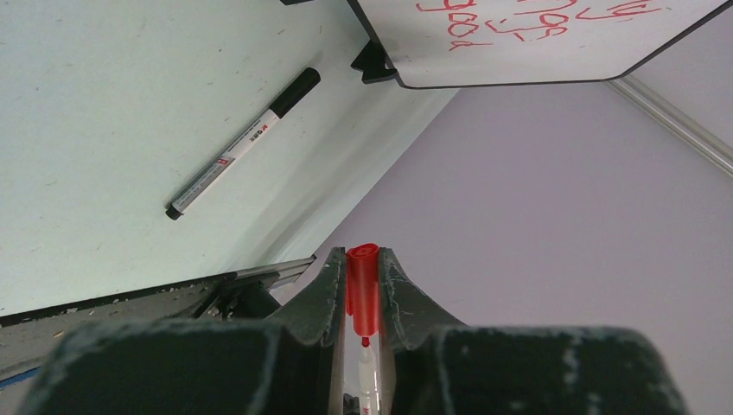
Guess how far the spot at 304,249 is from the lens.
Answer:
It's roughly 71 cm from the lens.
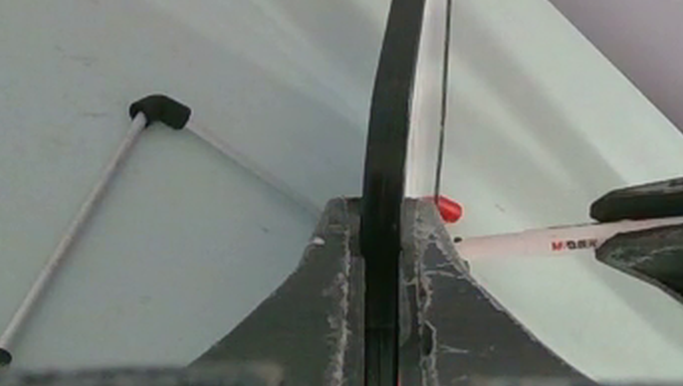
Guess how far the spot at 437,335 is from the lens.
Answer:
It's roughly 9 cm from the lens.
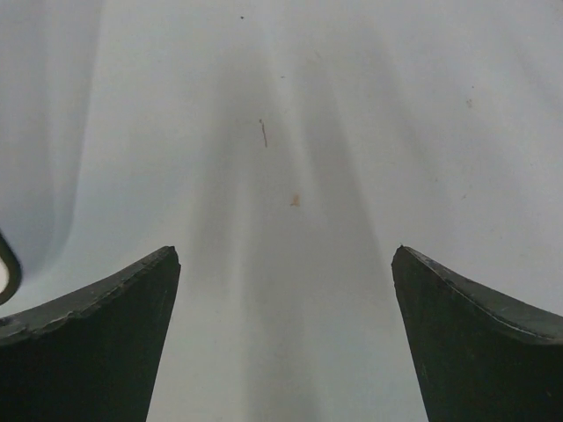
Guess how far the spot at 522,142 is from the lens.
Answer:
It's roughly 23 cm from the lens.
